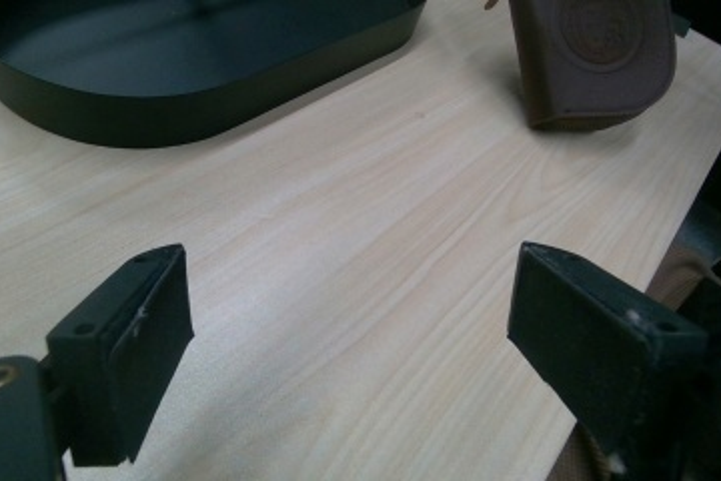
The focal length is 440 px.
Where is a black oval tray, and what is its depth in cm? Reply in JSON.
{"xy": [121, 73], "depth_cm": 22.2}
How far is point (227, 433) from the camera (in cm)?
14.0
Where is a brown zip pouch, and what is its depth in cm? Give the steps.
Position in the image: (595, 45)
Edge pixels: (521, 65), (673, 65)
Span in the image = 673 - 521 = 152 px
Physical span ≈ 9.2 cm
Distance = focal length × physical span / span in the image = 440 × 9.2 / 152 = 26.6 cm
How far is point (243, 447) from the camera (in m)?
0.139
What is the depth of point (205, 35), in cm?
25.5
